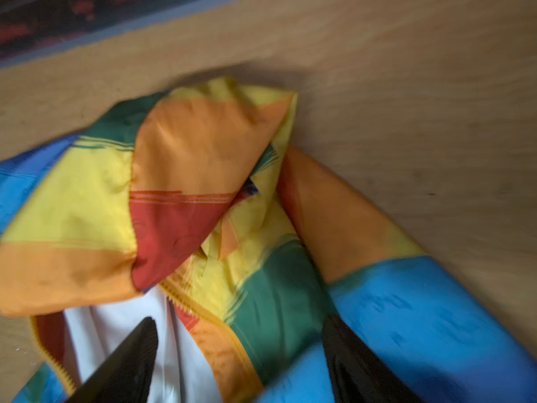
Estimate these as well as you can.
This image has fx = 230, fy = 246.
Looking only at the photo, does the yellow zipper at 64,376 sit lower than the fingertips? Yes.
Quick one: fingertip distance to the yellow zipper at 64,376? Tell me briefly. That's about 16.0 centimetres.
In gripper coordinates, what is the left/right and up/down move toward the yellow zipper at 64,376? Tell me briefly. Move the gripper 12.5 centimetres left and 9.4 centimetres down.
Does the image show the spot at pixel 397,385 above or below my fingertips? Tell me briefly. In the image, the spot at pixel 397,385 is below the fingertips.
